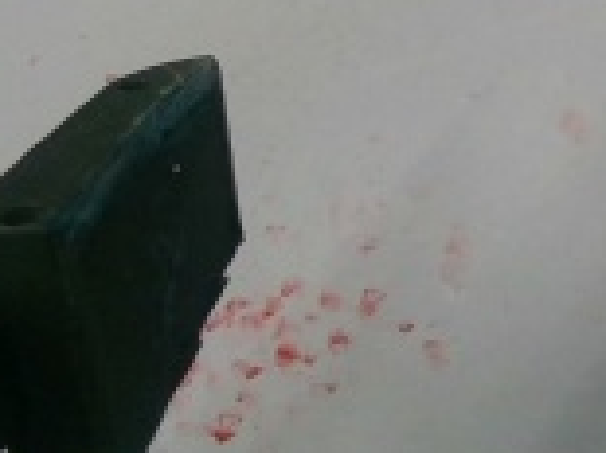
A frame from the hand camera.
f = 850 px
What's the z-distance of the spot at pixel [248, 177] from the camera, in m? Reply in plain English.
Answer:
The spot at pixel [248, 177] has a depth from the camera of 0.182 m.
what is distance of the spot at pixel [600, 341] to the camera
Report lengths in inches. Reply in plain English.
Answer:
In this image, the depth of the spot at pixel [600, 341] is roughly 5.0 in.
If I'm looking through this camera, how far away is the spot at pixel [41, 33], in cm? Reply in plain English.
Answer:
The distance between the lens and the spot at pixel [41, 33] is 24.8 cm.
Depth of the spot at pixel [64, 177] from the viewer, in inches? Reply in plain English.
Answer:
In camera coordinates, the spot at pixel [64, 177] has a depth of 3.3 in.
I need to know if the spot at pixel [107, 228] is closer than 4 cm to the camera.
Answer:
Nope
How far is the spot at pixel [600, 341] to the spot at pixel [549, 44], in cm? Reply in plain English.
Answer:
The real-world distance between the spot at pixel [600, 341] and the spot at pixel [549, 44] is approximately 6.2 cm.
